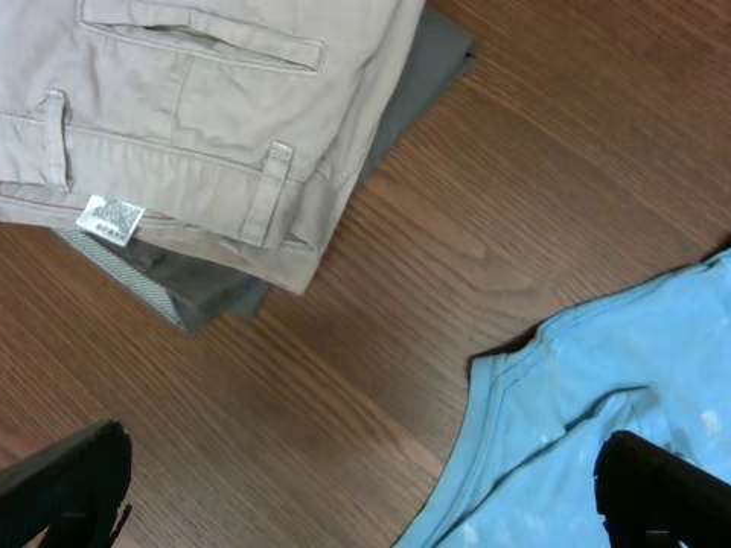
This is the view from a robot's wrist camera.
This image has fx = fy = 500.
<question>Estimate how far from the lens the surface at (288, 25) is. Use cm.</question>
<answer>27.3 centimetres</answer>
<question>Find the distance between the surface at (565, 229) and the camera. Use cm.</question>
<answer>32.1 centimetres</answer>
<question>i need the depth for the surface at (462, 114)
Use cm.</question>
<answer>33.3 centimetres</answer>
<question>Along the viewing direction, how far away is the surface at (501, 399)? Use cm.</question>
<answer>30.6 centimetres</answer>
